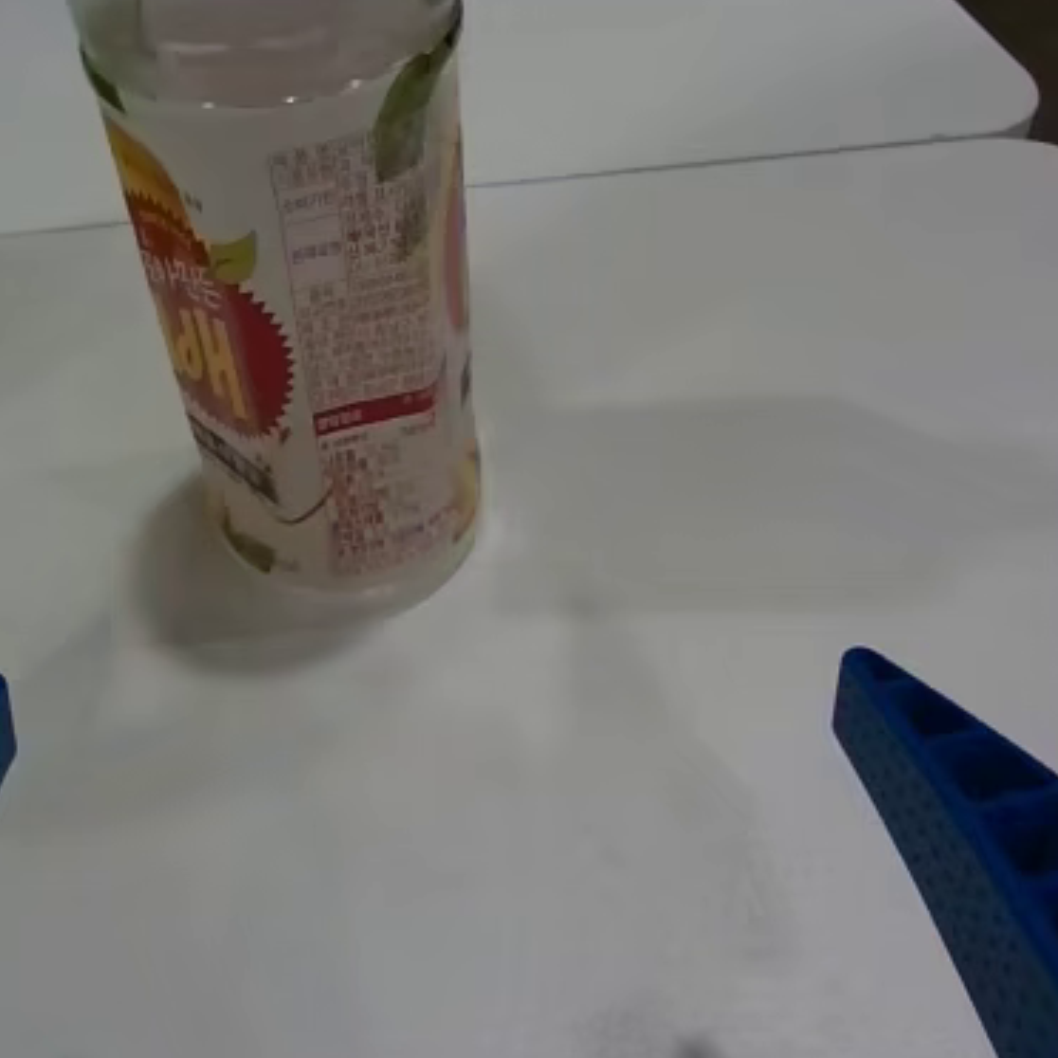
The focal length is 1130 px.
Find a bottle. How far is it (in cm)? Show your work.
Position in the image: (277, 118)
Edges: (86, 78), (456, 64)
Size in pixels = √((456 - 86)² + (78 - 64)²) = 370 px
True size ≈ 6.3 cm
Distance from the camera = focal length · true size / size in pixels = 1130 · 6.3 / 370 = 19.2 cm
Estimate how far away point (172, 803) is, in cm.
23.9
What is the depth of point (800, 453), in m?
0.304
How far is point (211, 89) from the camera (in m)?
0.177
